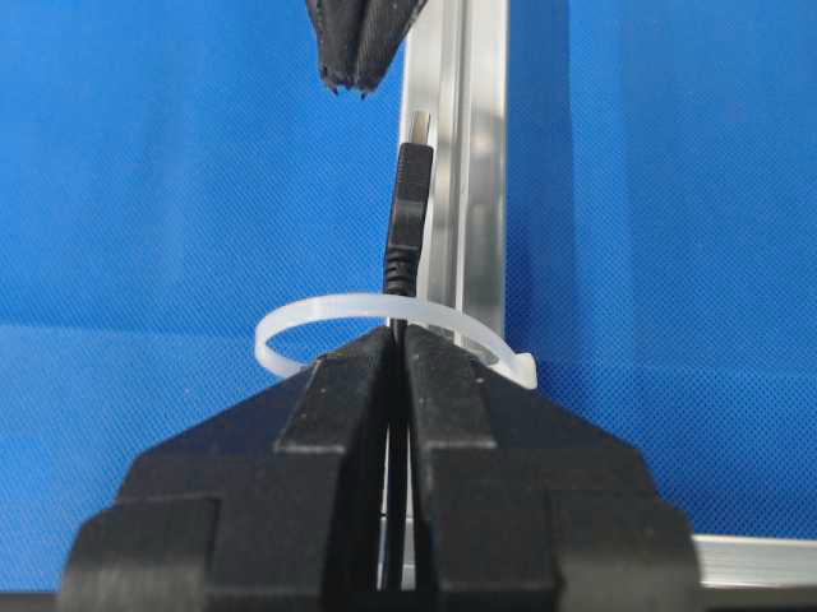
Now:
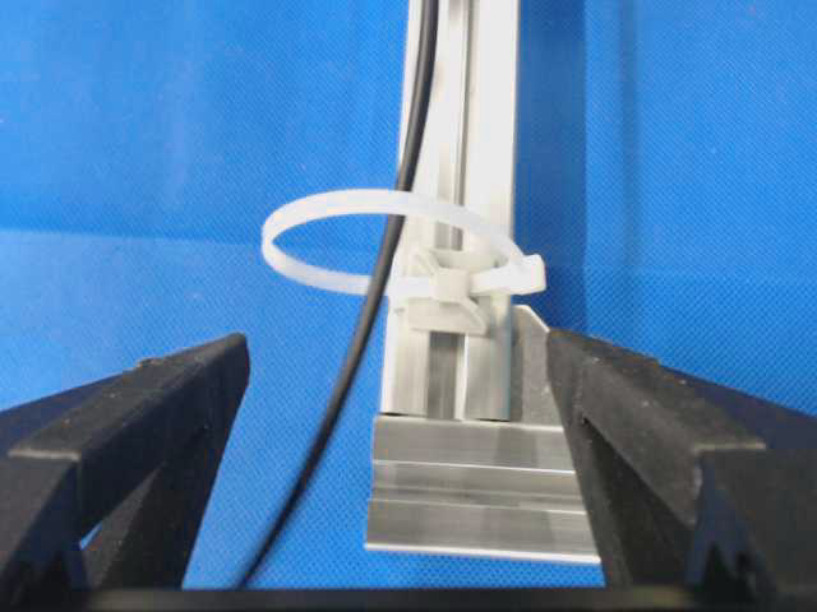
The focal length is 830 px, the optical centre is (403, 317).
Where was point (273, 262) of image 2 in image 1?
[264, 361]
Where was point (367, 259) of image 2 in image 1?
hidden
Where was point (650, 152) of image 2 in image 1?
[638, 247]
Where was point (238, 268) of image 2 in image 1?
[230, 362]
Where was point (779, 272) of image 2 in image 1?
[769, 366]
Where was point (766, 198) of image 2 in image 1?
[753, 292]
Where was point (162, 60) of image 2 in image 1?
[160, 156]
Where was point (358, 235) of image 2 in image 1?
[350, 328]
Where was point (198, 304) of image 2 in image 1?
[189, 398]
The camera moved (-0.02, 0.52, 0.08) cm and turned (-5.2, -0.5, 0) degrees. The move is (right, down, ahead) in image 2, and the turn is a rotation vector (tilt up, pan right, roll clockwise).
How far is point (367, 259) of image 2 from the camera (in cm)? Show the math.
Match in image 1: hidden, so can't triangulate
Depth ≈ 23.0 cm
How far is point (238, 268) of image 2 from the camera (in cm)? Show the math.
Match in image 1: (230, 362)
Lens distortion: small
Corrected for the turn = (230, 362) rotated by (5.2, 0.5, 0) degrees = (238, 287)
Disparity in y = 287 - 268 = 19 px
Pixels from centre = 287 - 317 = -30 px
Depth = (focal length * move down - pixels from centre * move ahead) / disparity = (830 * 0.52 - (-30) * 0.08) / 19 = (431.6 - (-2.4)) / 19 = 434 / 19 = 22.8 cm
